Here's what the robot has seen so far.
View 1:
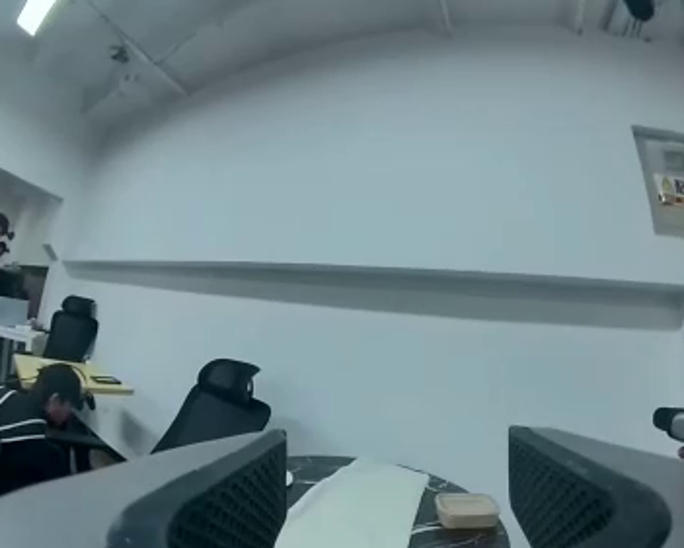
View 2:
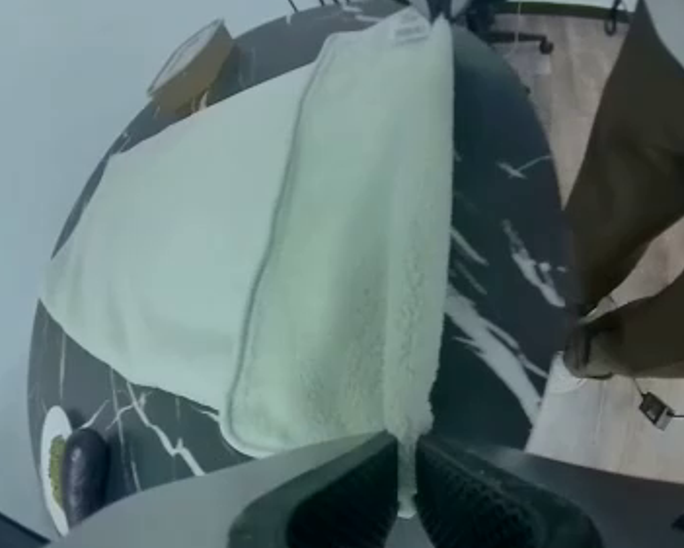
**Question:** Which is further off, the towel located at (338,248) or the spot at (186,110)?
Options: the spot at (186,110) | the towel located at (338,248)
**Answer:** the spot at (186,110)

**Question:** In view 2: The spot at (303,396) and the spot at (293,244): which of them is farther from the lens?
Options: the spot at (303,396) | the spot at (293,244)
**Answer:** the spot at (293,244)

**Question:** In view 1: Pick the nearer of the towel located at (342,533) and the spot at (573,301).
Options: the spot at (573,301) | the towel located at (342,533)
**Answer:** the towel located at (342,533)

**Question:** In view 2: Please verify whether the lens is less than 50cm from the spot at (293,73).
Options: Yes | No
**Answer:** Yes

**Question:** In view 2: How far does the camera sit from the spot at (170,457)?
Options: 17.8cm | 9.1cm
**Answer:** 17.8cm

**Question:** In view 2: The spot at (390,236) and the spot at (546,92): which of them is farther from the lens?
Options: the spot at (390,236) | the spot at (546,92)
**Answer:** the spot at (546,92)

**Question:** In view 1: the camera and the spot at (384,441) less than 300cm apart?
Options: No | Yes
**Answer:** Yes

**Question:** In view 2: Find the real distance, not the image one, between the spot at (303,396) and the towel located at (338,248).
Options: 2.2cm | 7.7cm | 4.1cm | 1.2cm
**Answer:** 7.7cm

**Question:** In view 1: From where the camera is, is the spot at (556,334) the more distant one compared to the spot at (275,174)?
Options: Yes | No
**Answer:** No

